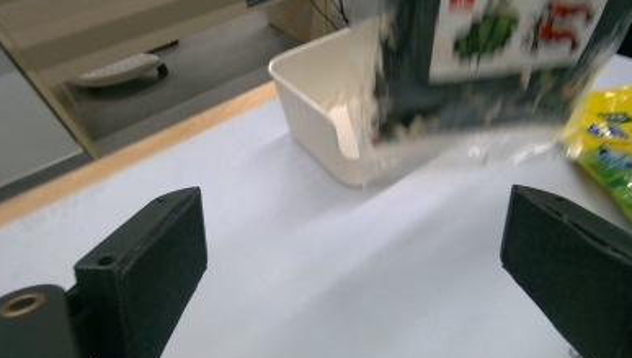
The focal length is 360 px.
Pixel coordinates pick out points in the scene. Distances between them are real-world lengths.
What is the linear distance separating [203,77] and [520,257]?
1.831 metres

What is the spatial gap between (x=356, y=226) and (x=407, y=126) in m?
0.112

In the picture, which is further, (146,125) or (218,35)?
(218,35)

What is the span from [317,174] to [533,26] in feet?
0.749

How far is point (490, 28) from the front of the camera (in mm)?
209

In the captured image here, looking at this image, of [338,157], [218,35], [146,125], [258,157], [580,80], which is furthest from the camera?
[218,35]

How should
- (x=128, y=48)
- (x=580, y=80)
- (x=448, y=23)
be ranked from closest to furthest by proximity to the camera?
(x=448, y=23), (x=580, y=80), (x=128, y=48)

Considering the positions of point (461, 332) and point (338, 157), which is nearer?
point (461, 332)

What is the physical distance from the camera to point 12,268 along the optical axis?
0.334 metres

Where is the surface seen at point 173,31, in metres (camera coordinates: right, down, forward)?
(-0.528, -0.546, 1.318)

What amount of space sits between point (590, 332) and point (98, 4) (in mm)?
1430

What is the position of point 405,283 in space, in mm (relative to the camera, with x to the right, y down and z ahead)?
(73, 85, 287)

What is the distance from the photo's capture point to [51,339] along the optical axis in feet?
0.166

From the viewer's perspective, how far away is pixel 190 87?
1690mm

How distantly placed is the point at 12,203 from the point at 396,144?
455 millimetres

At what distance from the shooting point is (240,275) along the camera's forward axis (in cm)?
30.6

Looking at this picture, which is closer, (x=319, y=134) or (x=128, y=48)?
(x=319, y=134)

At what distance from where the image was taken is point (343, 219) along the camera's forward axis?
0.336 m

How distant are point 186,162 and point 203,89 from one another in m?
1.367

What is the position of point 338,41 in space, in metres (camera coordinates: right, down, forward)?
(0.026, -0.156, 0.404)

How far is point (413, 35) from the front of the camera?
0.683ft

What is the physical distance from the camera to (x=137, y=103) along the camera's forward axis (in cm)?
164.0

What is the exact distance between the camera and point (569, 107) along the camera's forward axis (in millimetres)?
266
